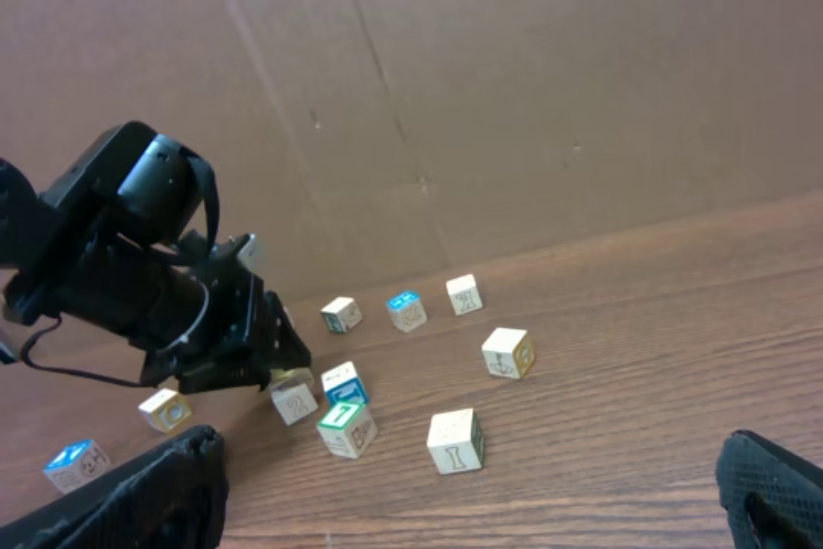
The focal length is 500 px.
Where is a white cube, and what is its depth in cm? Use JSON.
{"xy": [454, 439], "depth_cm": 32.5}
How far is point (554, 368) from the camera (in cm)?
40.8
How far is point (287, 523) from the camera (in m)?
0.340
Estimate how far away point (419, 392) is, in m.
0.433
